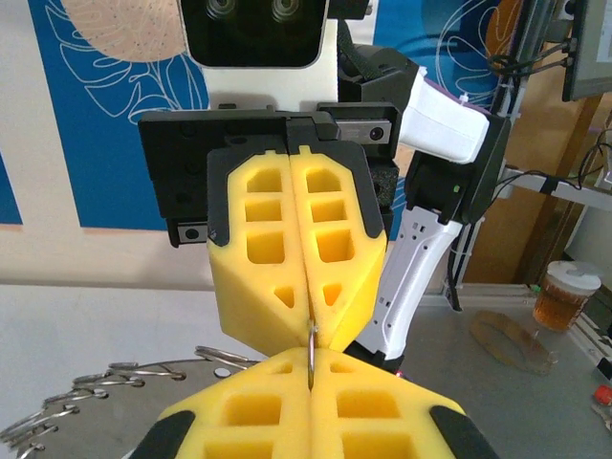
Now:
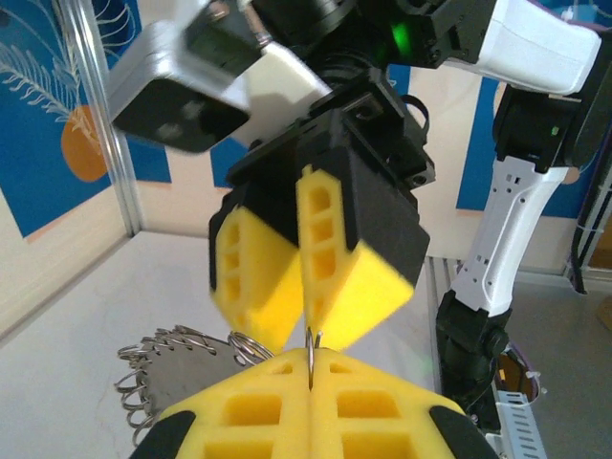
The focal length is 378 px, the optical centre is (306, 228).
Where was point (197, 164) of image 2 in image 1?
[55, 202]
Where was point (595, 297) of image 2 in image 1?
[468, 313]
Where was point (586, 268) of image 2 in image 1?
[460, 286]
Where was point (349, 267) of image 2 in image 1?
moved
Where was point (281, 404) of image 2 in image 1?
on the gripper
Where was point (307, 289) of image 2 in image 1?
moved
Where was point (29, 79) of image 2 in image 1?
out of view
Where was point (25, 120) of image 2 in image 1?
out of view
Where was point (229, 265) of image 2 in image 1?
moved
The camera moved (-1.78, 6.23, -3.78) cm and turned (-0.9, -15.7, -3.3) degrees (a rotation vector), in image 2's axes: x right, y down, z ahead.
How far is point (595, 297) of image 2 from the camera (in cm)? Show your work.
In image 1: (468, 313)
Lens distortion: small
With the camera's turn undone = (468, 313) rotated by (0.9, 15.7, 3.3) degrees = (603, 335)
Parallax in y = 335 - 297 = 38 px
Pixels from centre = 335 - 228 = 107 px
Depth = (focal length × move down - pixels from centre × move ahead) / parallax = (378 × 6.23 - 107 × (-3.78)) / 38 = (2354.94 - (-404.46)) / 38 = 2759.4 / 38 = 72.6 cm
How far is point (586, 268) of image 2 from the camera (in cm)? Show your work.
In image 1: (460, 286)
Lens distortion: small
With the camera's turn undone = (460, 286) rotated by (0.9, 15.7, 3.3) degrees = (595, 303)
Parallax in y = 303 - 268 = 35 px
Pixels from centre = 303 - 228 = 75 px
Depth = (focal length × move down - pixels from centre × move ahead) / parallax = (378 × 6.23 - 75 × (-3.78)) / 35 = (2354.94 - (-283.5)) / 35 = 2638.44 / 35 = 75.4 cm
